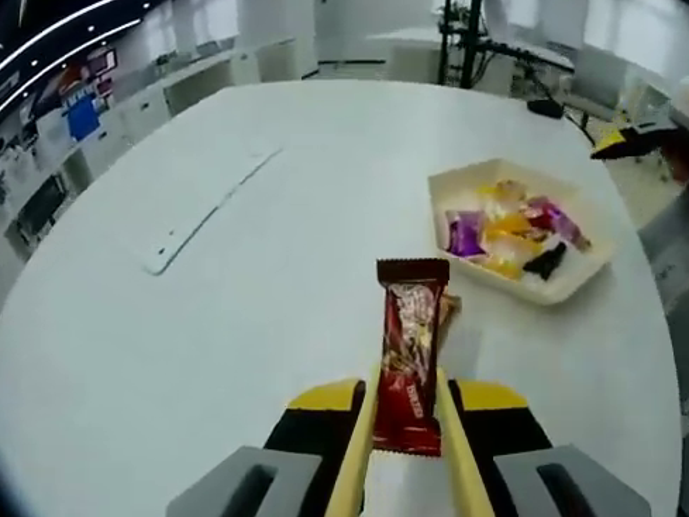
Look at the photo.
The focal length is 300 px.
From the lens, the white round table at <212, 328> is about 25.9 centimeters away.
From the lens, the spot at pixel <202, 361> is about 23.7 centimeters away.
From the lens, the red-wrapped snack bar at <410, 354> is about 13.1 centimeters away.
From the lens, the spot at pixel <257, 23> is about 303.7 centimeters away.
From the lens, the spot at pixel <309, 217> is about 34.5 centimeters away.
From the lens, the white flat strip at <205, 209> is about 39.2 centimeters away.
